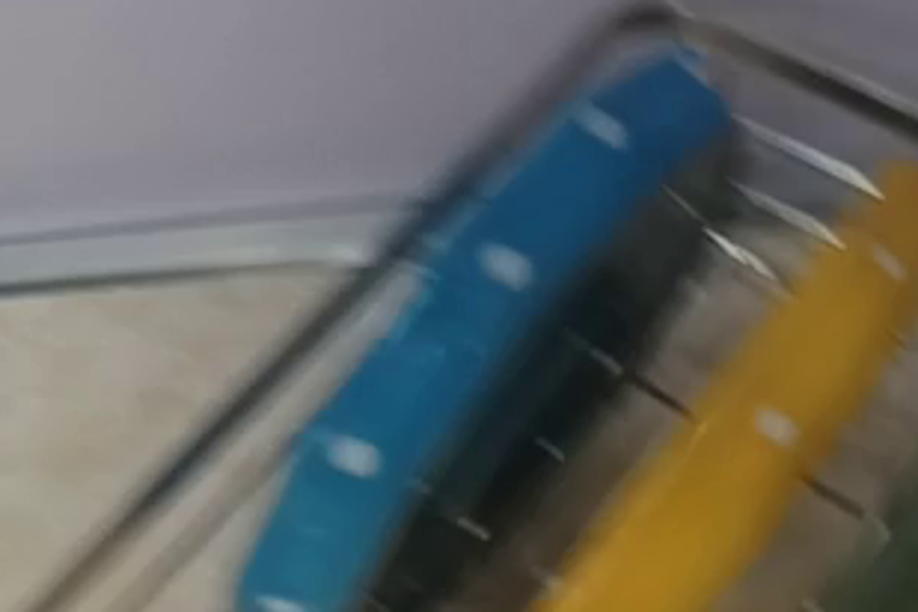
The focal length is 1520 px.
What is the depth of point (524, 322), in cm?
31.7
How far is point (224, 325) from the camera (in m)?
0.558
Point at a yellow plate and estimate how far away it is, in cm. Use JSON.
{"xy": [699, 512], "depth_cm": 28.4}
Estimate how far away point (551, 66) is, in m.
0.540
